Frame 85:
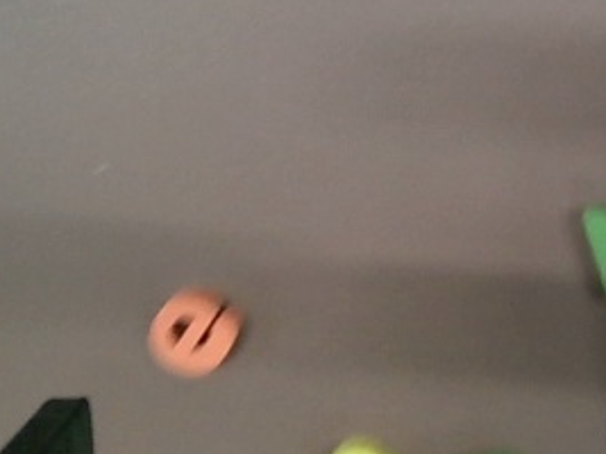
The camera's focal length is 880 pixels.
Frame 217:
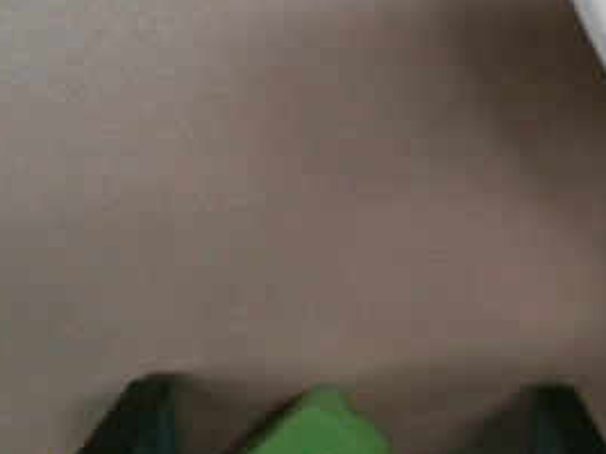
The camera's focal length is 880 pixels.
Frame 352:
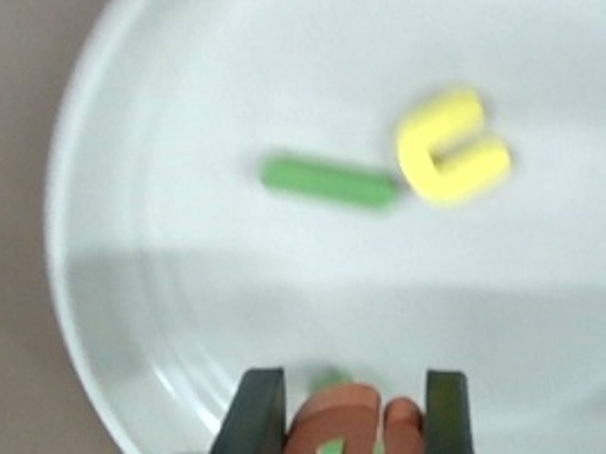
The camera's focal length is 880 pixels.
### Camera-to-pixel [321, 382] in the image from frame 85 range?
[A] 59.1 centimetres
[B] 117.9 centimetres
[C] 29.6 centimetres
C

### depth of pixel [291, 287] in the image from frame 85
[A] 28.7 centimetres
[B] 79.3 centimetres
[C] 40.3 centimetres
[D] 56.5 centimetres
A

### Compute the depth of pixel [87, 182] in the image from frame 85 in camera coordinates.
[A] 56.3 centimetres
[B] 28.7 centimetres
B

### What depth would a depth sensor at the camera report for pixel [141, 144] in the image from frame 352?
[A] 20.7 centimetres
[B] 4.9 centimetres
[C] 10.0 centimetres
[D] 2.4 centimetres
A

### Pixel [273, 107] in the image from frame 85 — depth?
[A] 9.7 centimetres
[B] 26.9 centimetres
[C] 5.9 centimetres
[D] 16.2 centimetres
B

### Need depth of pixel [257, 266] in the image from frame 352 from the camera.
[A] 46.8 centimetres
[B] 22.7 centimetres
B

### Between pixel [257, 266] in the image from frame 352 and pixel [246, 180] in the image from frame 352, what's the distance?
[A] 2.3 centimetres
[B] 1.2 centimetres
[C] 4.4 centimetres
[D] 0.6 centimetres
A

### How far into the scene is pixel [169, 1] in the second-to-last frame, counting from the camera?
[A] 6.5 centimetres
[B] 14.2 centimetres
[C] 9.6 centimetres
B

